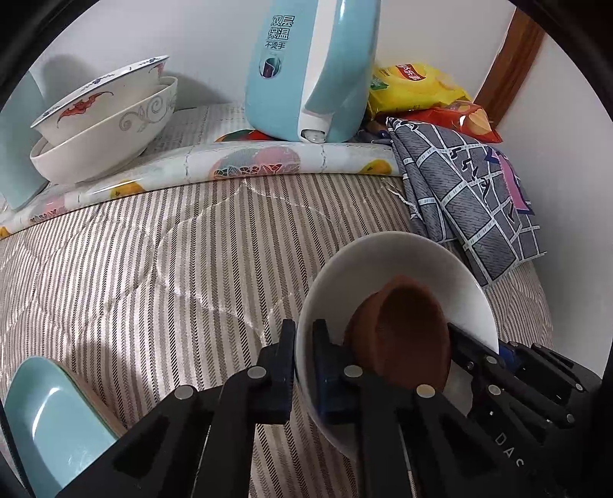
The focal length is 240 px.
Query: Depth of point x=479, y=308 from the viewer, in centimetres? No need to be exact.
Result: The camera is separated from point x=479, y=308 by 11 centimeters.
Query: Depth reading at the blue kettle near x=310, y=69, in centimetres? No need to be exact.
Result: The distance between the lens and the blue kettle near x=310, y=69 is 15 centimeters.
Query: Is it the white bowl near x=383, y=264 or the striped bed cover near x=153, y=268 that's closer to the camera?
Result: Of the white bowl near x=383, y=264 and the striped bed cover near x=153, y=268, the shallower in depth is the white bowl.
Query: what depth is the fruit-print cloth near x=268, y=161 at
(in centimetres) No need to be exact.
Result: The camera is separated from the fruit-print cloth near x=268, y=161 by 19 centimeters.
